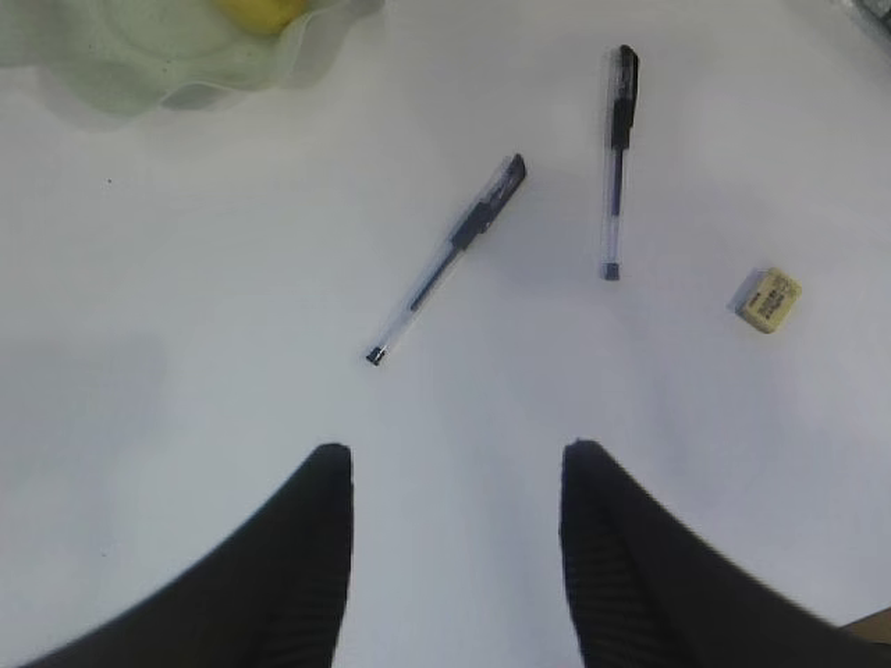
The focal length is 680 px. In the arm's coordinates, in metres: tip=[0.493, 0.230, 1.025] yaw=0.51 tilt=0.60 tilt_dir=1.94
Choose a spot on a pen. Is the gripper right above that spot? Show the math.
Pen: at (508, 177)
Where the gripper would land: (408, 475)
Gap right in the picture ≈ 0.055 m
Gap up in the picture ≈ 0.171 m
Picture right, in the arm's axes = (cos(yaw), sin(yaw)) = (cos(0.51), sin(0.51)) = (0.873, 0.488)
Picture up, in the arm's axes = (-sin(yaw), cos(yaw)) = (-0.488, 0.873)
Move = gap right × picture right + gap up × picture up = 0.055 × (0.873, 0.488) + 0.171 × (-0.488, 0.873) = (-0.035, 0.176) m
Goal = tip + move = (0.493, 0.230) + (-0.035, 0.176) = (0.458, 0.406) m
Length of the move = √((-0.035)² + 0.176²) = 0.179 m
Lined up (within 0.02 m)? 0.179 ≥ 0.02, so no
